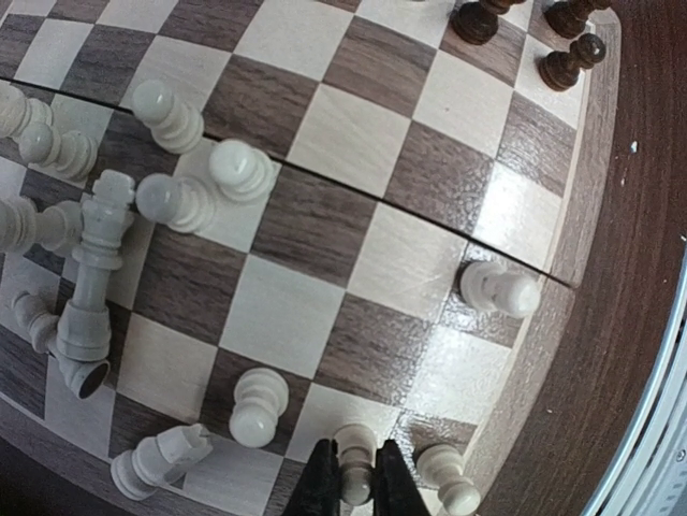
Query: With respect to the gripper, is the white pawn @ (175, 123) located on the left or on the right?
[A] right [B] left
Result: B
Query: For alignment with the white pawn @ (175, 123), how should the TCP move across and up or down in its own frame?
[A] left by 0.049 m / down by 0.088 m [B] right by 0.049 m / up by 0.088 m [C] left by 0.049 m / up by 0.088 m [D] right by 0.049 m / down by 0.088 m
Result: C
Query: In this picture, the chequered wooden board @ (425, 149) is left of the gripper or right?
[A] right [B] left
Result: A
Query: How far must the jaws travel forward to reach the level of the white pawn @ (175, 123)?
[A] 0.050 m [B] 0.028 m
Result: B
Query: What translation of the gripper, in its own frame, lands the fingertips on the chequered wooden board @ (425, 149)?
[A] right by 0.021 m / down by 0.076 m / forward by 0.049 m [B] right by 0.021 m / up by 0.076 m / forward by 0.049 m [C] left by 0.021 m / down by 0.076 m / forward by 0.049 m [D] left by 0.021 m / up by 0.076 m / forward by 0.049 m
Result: B
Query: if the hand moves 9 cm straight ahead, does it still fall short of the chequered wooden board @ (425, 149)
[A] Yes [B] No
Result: B
